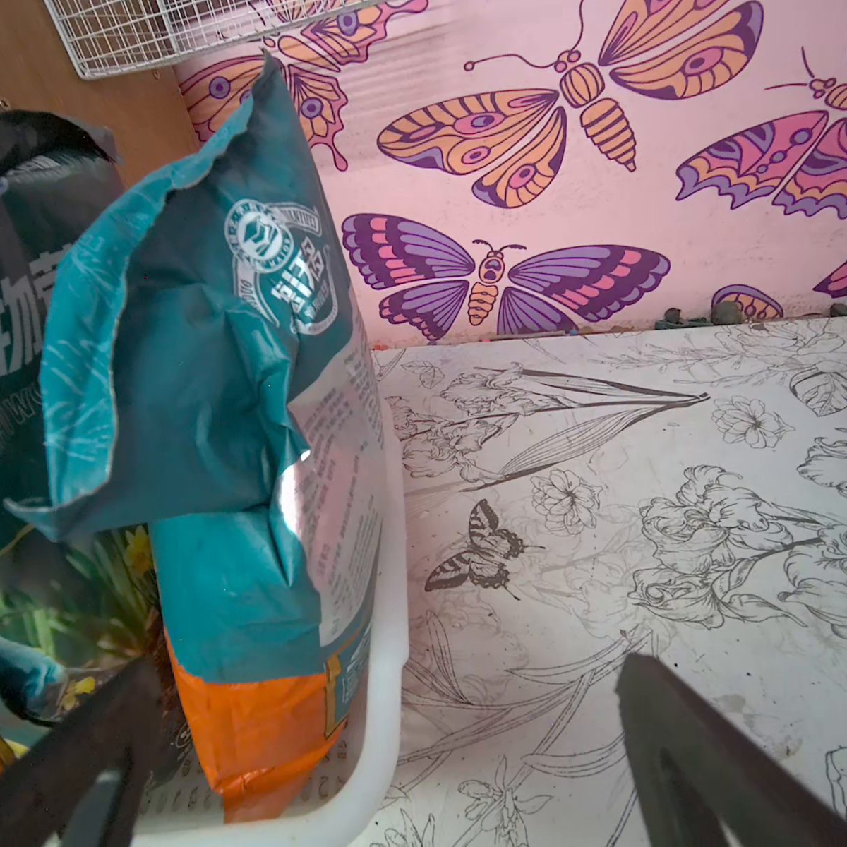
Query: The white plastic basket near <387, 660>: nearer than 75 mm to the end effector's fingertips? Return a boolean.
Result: False
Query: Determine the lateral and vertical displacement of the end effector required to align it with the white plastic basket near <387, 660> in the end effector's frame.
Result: Left by 3 mm / down by 91 mm
